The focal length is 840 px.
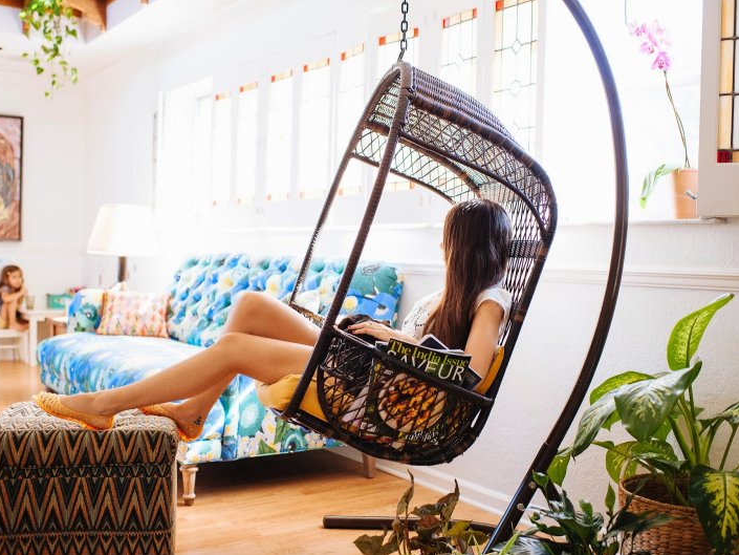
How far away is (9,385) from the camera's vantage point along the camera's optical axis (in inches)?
227

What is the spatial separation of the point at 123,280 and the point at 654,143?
4.03m

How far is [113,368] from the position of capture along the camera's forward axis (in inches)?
141

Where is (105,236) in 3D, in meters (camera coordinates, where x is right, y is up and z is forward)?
(-1.61, 0.25, 5.08)

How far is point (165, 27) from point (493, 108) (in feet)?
9.97

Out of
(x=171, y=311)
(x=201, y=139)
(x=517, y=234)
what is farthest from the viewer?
(x=201, y=139)

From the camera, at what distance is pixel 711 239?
2.49m

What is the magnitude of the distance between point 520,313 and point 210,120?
12.1 feet

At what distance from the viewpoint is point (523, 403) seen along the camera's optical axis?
3.09 metres

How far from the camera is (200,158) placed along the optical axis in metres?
5.68

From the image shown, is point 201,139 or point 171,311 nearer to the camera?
point 171,311

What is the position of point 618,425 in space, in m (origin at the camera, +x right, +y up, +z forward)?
(0.81, -0.48, 2.72)

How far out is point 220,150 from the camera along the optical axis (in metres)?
5.33

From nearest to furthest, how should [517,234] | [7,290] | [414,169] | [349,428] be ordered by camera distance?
[349,428] < [517,234] < [414,169] < [7,290]

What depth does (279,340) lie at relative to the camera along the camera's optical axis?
8.52 ft

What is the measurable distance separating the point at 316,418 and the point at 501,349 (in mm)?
572

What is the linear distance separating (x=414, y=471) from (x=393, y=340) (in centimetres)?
170

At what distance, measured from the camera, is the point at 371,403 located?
2.11 m

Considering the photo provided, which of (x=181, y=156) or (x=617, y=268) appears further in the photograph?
(x=181, y=156)

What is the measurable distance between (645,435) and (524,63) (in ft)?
5.78

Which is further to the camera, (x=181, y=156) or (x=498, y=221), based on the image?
(x=181, y=156)

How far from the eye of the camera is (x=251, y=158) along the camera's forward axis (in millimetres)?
4949

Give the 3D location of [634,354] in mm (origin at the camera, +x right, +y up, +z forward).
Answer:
(853, -246, 2691)
